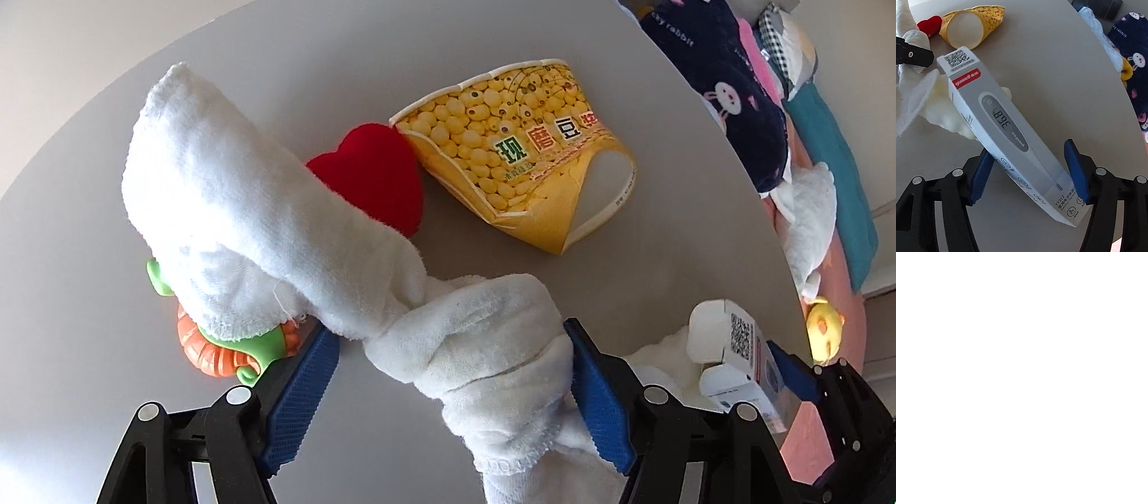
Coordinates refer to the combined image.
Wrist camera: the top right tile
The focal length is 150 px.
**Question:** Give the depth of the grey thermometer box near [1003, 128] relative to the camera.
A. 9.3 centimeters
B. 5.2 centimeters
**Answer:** A

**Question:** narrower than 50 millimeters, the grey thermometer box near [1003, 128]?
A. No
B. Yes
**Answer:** B

